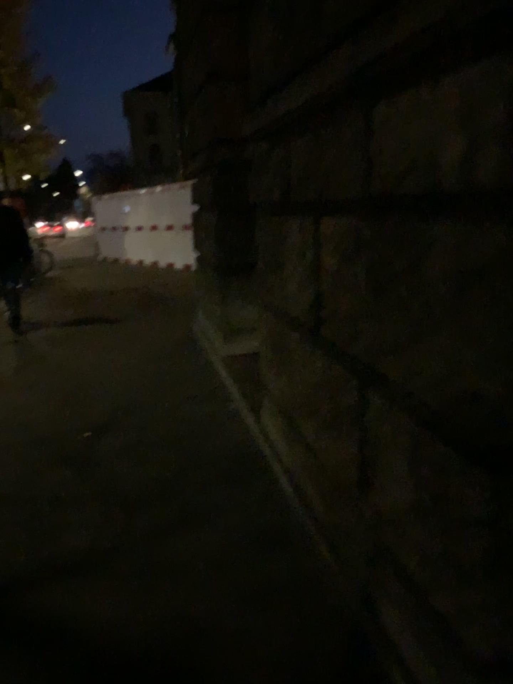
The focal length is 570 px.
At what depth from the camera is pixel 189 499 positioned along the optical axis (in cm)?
274

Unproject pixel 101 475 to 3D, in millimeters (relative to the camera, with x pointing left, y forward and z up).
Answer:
(821, 3055, -753)

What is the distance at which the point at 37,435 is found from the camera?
3.69m

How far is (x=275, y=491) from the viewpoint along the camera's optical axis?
278cm

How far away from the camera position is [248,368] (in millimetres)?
4340

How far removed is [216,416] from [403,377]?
2400 millimetres

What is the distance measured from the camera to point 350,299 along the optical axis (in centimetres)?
190

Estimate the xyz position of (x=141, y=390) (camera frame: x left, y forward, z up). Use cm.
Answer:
(90, 452, -44)

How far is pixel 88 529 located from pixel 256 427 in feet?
4.17

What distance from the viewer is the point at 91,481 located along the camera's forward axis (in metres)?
3.00

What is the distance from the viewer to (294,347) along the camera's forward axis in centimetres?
263

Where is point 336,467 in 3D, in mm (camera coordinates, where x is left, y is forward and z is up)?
(-311, 2189, -509)

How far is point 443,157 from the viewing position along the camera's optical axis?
1271mm

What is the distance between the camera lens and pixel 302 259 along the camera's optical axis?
2.40 meters

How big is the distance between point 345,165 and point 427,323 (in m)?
0.74

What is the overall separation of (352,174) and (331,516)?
1307 mm
